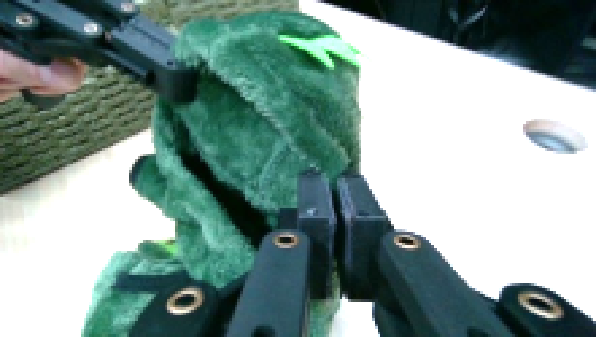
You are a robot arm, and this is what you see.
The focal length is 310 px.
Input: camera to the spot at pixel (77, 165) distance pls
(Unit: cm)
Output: 32.1
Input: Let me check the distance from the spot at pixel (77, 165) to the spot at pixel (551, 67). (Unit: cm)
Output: 149.2
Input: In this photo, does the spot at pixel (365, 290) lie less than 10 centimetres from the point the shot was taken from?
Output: Yes
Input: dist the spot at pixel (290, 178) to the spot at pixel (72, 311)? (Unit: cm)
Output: 21.5
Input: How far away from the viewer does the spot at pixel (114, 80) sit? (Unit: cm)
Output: 30.1
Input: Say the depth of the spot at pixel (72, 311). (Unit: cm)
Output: 21.4
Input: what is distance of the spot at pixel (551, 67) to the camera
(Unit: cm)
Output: 114.1
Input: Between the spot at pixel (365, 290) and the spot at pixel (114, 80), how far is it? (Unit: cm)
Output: 32.1
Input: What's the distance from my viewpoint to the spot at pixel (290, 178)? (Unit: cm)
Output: 10.3
